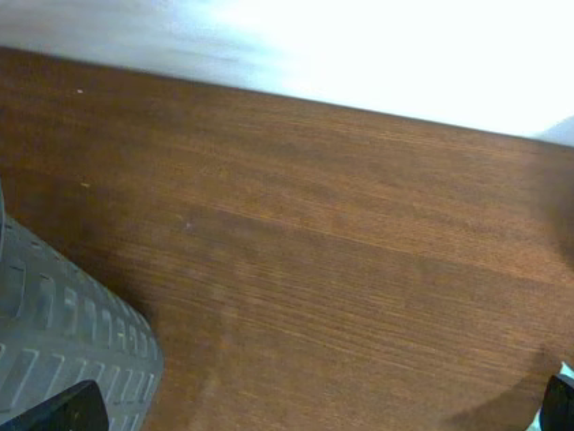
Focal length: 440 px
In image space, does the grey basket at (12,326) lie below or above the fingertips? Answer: Above
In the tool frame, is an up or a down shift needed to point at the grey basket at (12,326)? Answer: Down
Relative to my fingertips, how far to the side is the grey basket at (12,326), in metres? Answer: Left: 0.130 m
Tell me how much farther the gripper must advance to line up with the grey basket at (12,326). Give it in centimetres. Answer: 7.8 cm
